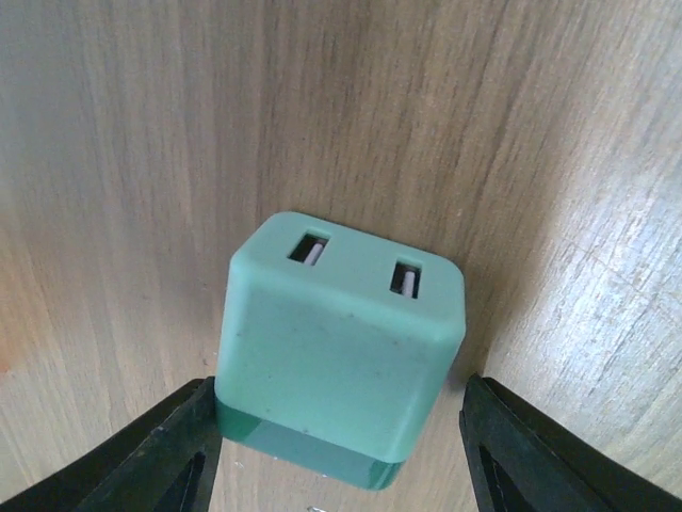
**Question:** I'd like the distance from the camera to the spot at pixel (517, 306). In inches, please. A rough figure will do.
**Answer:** 3 inches

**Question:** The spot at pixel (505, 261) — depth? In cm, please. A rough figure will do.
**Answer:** 8 centimeters

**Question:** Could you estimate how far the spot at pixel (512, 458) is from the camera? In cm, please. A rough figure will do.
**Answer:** 7 centimeters

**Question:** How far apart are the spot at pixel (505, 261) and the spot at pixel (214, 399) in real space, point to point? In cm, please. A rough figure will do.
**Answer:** 7 centimeters

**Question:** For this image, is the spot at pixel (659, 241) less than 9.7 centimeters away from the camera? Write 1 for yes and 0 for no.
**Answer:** 1

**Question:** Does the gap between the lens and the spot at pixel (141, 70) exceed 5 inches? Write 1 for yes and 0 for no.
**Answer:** 0

